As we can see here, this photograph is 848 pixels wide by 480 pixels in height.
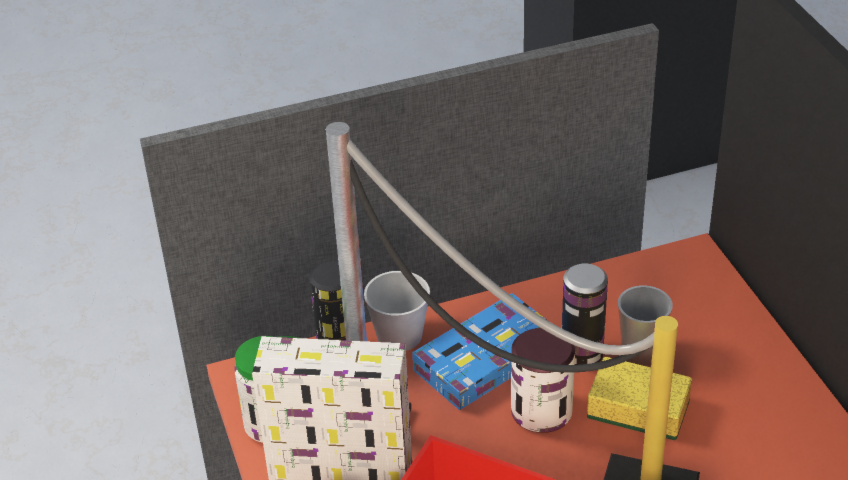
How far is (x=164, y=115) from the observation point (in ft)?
11.732

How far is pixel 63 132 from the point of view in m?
3.537

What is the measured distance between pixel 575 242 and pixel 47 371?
1.224m

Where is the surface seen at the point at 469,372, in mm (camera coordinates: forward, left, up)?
(1781, -55, -161)

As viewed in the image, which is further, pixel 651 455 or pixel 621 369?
pixel 621 369

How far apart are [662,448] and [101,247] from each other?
6.129 ft

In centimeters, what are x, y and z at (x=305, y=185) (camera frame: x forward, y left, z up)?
(199.5, 16.1, 7.4)

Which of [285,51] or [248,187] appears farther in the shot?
[285,51]

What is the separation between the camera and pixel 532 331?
172.2cm

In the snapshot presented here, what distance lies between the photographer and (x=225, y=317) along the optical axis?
209.4 centimetres

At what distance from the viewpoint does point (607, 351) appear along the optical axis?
155.6 centimetres

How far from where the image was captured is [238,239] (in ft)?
6.607

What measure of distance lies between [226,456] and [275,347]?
2.417 feet

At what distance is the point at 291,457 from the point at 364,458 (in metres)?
0.083

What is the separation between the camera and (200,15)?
392.0 centimetres

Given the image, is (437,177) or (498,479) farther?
(437,177)

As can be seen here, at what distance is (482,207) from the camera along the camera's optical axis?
2.129 m
